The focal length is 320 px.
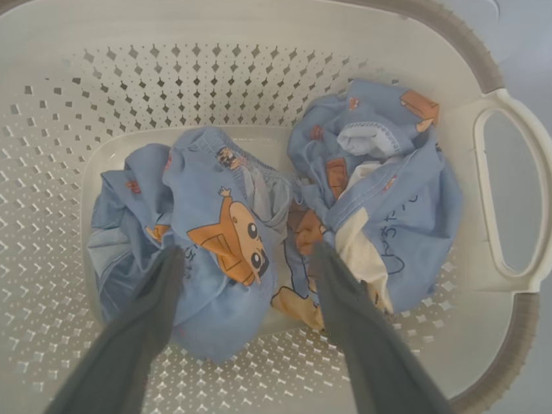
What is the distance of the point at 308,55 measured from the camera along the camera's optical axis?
0.219 metres

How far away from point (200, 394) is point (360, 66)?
0.237m

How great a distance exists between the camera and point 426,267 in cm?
20.6

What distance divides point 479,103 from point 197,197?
0.600 feet

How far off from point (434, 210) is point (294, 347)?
136 mm

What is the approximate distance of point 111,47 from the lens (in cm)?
18.3

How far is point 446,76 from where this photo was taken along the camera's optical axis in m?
0.210

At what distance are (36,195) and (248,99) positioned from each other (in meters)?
0.162

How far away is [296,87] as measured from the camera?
0.821 feet

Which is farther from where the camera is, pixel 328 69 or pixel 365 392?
pixel 328 69

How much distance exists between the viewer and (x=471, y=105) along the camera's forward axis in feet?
0.680

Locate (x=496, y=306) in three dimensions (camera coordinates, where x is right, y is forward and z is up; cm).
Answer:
(13.1, 19.2, -5.9)

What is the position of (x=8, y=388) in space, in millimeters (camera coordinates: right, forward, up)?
(-119, 129, -81)

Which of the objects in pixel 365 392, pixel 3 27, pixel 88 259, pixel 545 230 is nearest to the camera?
pixel 365 392

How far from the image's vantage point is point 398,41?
0.207m

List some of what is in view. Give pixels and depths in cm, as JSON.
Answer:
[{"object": "clothes", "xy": [224, 227], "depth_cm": 18.9}]

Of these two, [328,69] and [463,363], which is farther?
[328,69]

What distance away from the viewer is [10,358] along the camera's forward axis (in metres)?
0.136
